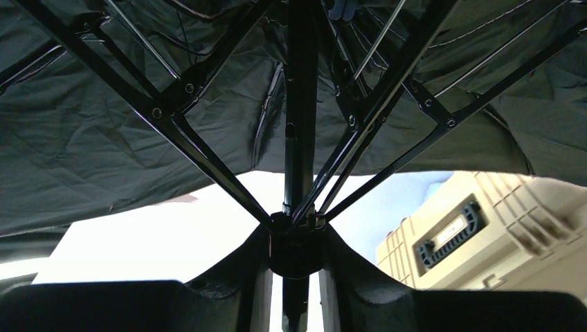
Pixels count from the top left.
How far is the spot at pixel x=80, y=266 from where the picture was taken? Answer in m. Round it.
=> ~0.74 m
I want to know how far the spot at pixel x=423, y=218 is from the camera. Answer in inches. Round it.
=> ~24 in
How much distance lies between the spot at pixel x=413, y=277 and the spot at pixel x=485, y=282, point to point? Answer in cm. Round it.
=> ~12 cm
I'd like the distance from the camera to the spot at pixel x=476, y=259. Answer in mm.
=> ~466 mm
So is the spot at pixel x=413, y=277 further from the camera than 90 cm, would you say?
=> no
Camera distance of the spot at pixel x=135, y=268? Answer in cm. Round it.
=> ~77 cm
